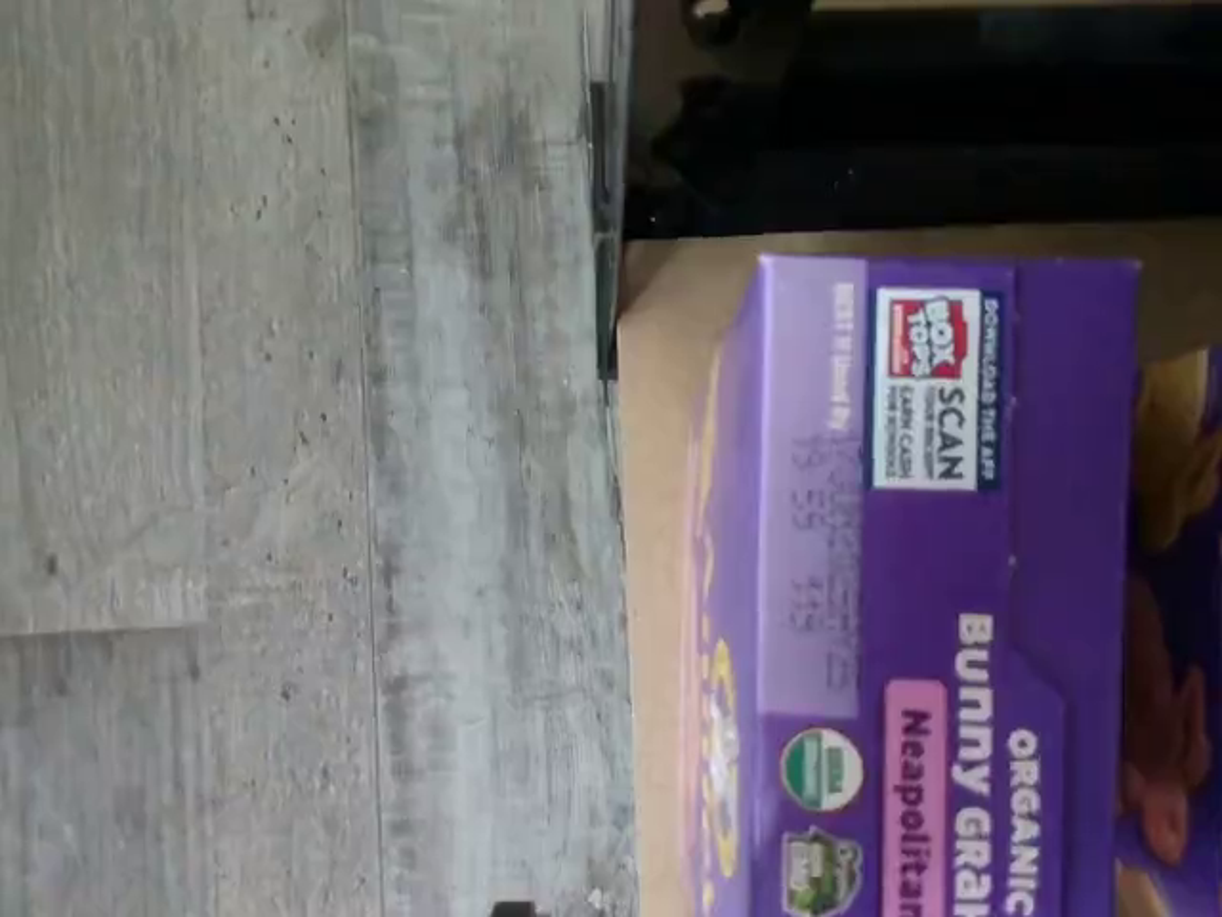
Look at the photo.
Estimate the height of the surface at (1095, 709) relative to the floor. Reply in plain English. Relative to the floor, the height of the surface at (1095, 709) is 276 mm.
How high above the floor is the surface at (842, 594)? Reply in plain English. Relative to the floor, the height of the surface at (842, 594) is 275 mm.
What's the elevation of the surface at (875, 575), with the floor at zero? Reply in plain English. The surface at (875, 575) is 276 mm above the floor.
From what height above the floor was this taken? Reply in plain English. The camera is 415 mm above the floor.
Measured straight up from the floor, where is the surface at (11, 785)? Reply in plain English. The surface at (11, 785) is 0 mm above the floor.
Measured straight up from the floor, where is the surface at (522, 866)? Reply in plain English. The surface at (522, 866) is 0 mm above the floor.
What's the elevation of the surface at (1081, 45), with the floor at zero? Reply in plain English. Relative to the floor, the height of the surface at (1081, 45) is 136 mm.
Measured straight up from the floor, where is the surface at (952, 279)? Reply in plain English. The surface at (952, 279) is 276 mm above the floor.
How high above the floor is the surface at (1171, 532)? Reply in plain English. Measured up from the floor, the surface at (1171, 532) is at 197 mm.
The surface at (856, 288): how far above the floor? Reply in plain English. Relative to the floor, the height of the surface at (856, 288) is 276 mm.
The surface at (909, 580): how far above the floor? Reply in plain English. Relative to the floor, the height of the surface at (909, 580) is 276 mm.
